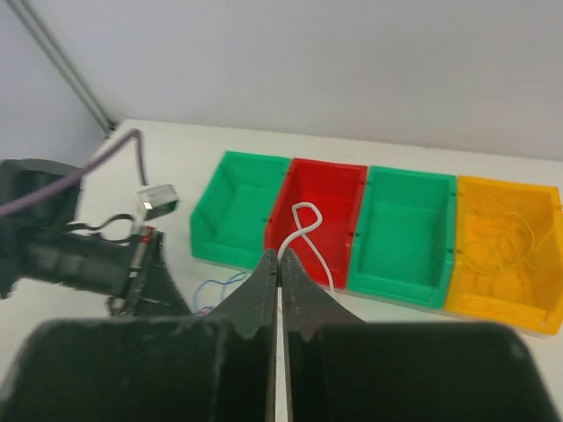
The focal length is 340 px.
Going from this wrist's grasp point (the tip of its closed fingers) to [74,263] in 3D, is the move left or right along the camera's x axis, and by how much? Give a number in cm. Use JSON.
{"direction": "left", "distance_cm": 20.3}

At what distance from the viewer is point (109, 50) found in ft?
2.228

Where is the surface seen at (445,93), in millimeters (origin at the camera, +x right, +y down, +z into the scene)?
(254, -191, 532)

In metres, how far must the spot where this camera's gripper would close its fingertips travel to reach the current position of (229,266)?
0.407

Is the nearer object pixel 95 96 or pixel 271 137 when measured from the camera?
pixel 271 137

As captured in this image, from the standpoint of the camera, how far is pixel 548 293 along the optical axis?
0.398 metres

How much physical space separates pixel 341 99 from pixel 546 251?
37.9cm

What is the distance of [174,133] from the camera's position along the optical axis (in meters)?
0.774

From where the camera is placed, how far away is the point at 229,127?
751 millimetres

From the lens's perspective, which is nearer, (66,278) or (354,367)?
(354,367)

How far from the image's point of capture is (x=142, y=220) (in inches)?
15.33

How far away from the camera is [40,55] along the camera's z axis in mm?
700

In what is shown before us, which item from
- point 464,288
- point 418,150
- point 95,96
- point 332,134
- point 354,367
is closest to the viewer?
point 354,367

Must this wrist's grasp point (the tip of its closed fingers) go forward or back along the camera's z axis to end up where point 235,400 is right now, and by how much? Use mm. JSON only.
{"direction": "back", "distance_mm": 106}

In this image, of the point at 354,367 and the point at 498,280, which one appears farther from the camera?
the point at 498,280

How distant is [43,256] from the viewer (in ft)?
1.060

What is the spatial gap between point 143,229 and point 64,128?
57.7 centimetres

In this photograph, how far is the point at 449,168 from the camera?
586 millimetres

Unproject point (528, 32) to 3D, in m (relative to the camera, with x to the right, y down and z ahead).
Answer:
(0.312, -0.233, 0.432)

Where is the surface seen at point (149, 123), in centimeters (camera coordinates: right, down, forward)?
(-31.7, -21.9, 81.1)

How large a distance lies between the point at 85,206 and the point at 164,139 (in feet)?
0.713

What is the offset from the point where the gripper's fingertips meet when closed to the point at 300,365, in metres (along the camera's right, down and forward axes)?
(0.004, 0.004, -0.101)

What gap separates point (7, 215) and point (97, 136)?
644mm

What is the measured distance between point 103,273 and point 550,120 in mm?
640

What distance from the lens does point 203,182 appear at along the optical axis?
2.180 feet

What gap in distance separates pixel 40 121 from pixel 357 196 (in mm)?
688

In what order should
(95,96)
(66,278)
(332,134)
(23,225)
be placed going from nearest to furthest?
(23,225), (66,278), (332,134), (95,96)
